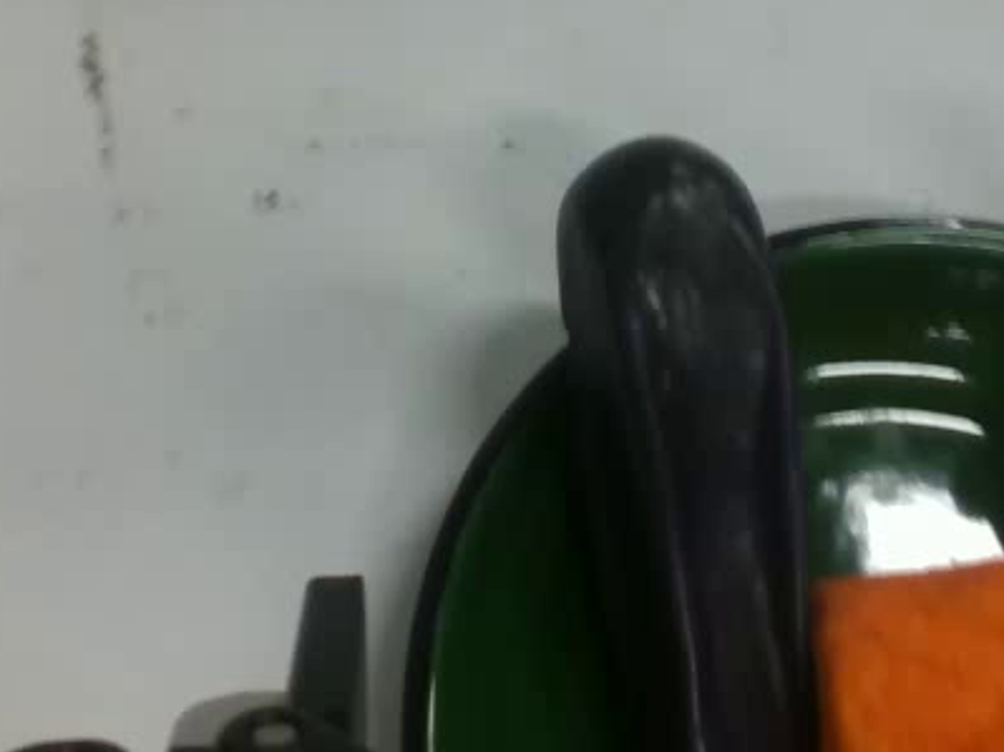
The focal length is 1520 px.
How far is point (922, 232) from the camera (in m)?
0.345
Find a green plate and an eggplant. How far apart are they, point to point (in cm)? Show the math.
Green plate: pixel (957, 343), depth ≈ 35.2 cm
Eggplant: pixel (683, 448), depth ≈ 29.5 cm
Gap across the image ≈ 7.4 cm
Depth gap = 35.2 − 29.5 = 5.7 cm
Distance = √(gap across the image² + depth gap²) = √(7.4² + 5.7²) = 9.3 cm
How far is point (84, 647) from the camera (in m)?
0.344
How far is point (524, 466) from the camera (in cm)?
33.0
